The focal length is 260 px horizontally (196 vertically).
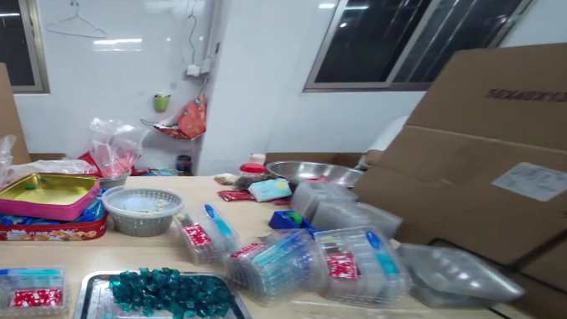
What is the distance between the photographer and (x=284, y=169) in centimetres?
139.5

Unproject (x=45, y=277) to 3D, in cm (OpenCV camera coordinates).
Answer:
(-36.4, 26.1, 30.6)

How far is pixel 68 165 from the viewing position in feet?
2.089

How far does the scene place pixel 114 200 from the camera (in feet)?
2.162

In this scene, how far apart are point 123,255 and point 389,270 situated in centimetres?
50.7

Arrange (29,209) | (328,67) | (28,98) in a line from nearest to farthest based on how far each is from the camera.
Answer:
(29,209)
(28,98)
(328,67)

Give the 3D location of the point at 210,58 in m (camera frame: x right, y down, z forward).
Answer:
(-0.402, -0.799, 1.805)

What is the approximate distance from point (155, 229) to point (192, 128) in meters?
1.329

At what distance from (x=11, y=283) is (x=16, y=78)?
6.939 ft

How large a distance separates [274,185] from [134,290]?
2.490 ft

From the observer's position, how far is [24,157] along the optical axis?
0.859 metres

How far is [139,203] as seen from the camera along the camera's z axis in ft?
2.303

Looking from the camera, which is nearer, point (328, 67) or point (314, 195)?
point (314, 195)

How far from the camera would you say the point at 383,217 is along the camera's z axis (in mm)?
853

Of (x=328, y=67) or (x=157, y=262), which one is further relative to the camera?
(x=328, y=67)

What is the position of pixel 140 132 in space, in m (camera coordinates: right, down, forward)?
(-0.451, -0.163, 0.920)

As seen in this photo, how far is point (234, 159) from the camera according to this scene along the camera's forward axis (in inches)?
81.59

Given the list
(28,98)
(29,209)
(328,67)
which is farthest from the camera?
(328,67)

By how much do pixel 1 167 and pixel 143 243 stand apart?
50.2 cm

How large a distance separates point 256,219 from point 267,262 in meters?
0.424

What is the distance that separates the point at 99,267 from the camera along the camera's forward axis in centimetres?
45.7

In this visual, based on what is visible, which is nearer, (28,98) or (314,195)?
(314,195)

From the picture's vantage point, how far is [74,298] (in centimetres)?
34.4
